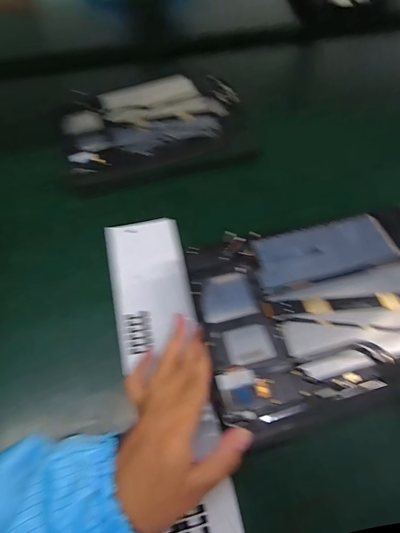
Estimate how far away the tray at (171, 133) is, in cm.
42.8
